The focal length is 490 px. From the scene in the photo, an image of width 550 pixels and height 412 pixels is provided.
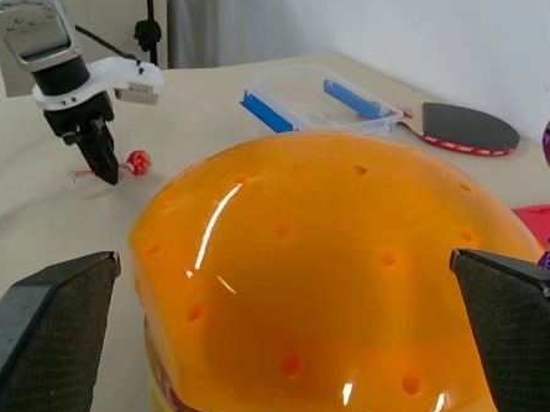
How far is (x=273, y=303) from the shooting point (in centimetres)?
12.7

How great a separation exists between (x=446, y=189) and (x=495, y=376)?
82mm

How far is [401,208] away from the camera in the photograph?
0.478ft

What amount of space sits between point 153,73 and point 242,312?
1.244ft

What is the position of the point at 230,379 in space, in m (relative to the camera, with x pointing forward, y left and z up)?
(0.122, 0.011, -0.044)

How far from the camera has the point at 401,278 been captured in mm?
126

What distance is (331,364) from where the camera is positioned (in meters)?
0.118

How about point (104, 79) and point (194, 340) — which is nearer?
point (194, 340)

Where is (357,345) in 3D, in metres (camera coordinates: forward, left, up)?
(0.119, -0.020, -0.034)

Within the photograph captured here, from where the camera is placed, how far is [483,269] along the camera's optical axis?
3.65 inches

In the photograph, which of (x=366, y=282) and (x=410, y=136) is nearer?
(x=366, y=282)

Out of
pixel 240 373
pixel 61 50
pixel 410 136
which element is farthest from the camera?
pixel 410 136

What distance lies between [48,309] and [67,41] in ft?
1.267

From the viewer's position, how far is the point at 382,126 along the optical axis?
62.5 cm

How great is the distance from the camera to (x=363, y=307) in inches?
4.82

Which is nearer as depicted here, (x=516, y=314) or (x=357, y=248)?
(x=516, y=314)

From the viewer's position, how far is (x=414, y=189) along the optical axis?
0.155m

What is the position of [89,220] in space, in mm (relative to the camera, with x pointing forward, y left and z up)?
(453, 173, -14)

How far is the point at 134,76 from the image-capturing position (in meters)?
0.446

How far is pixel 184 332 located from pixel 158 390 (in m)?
0.043

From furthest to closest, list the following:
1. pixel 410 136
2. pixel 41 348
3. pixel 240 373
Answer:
pixel 410 136 > pixel 240 373 > pixel 41 348

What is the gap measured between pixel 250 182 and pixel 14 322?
101 mm
